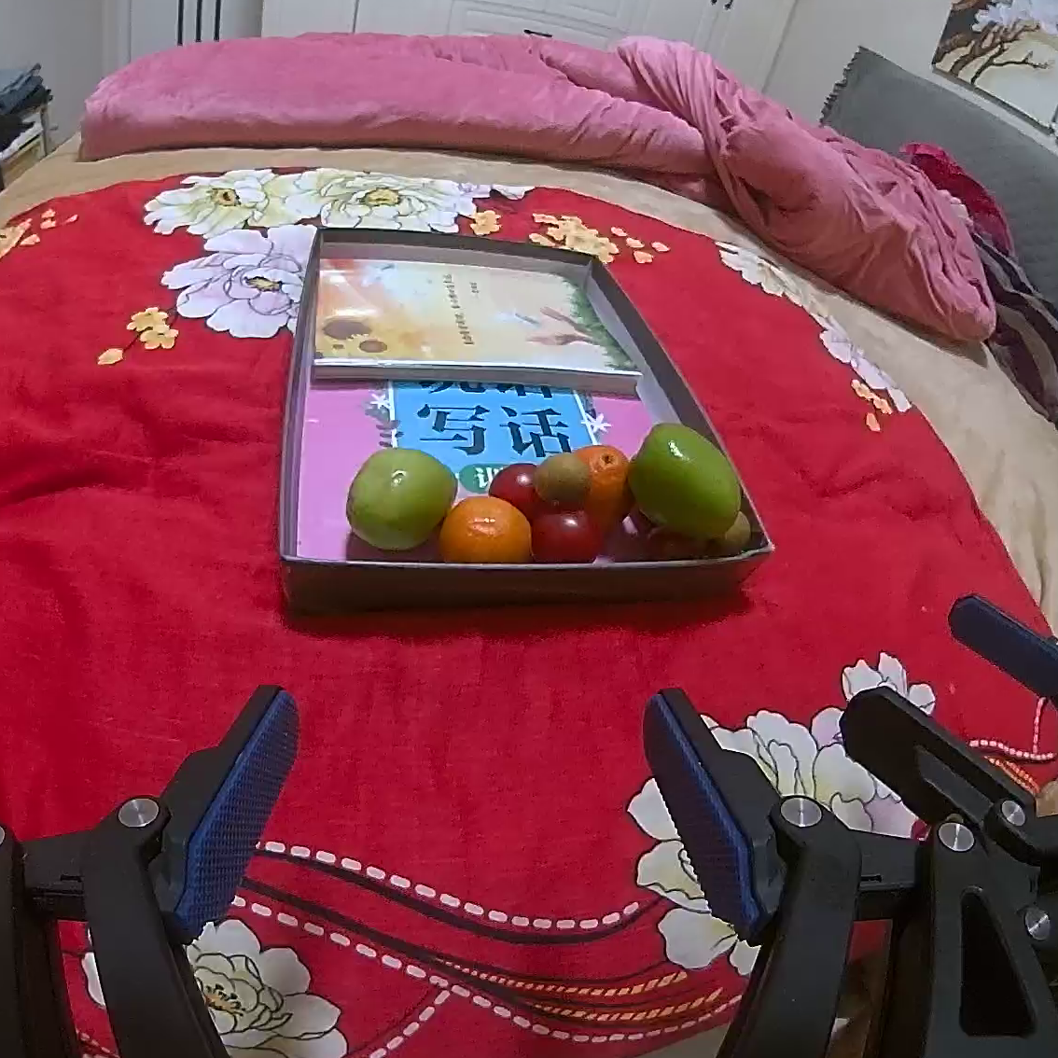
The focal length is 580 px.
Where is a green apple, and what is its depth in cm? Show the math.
Position in the image: (402, 492)
Edge pixels: (367, 542), (428, 455)
Apparent span = sqrt((428 - 367)**2 + (542 - 455)**2) = 106 px
Real span ~ 4.5 cm
Depth = focal length * real span / apparent span = 580 * 4.5 / 106 = 24.6 cm
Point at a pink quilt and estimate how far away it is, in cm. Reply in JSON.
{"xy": [651, 108], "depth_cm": 67.8}
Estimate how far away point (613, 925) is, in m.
0.18
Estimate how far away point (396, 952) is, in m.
0.16
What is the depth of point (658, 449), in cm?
23.6
